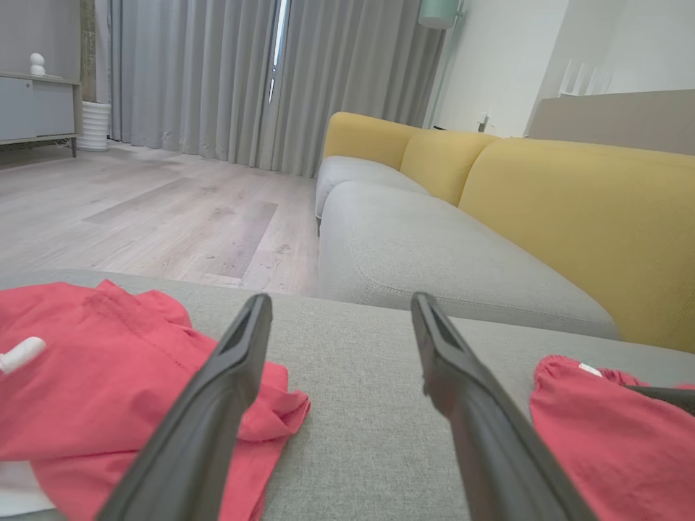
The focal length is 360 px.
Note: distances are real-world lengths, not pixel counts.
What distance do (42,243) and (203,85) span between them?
2.55 meters

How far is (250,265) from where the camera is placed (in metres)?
1.34

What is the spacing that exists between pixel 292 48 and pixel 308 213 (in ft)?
6.08

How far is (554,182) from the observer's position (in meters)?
1.04

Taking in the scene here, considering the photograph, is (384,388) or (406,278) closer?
(384,388)

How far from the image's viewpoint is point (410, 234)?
32.59 inches

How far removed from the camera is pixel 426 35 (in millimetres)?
3226

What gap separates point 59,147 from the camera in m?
2.55

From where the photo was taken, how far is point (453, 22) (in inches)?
108.54

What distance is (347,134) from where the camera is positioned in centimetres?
267.5

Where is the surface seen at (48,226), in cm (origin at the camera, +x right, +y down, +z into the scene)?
(-113.3, -13.2, 129.1)

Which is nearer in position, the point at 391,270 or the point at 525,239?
the point at 391,270

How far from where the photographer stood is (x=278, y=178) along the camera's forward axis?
10.403 ft

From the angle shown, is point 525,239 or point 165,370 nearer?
point 165,370

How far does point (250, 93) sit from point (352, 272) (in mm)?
3146

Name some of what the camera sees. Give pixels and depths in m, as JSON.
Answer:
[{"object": "pale wooden floor", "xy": [92, 216], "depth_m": 1.466}, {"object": "yellow-backed sofa", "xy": [635, 216], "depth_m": 0.760}]

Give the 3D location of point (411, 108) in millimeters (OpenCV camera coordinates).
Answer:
(603, -1440, 3416)

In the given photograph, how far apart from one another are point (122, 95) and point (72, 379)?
12.558 feet
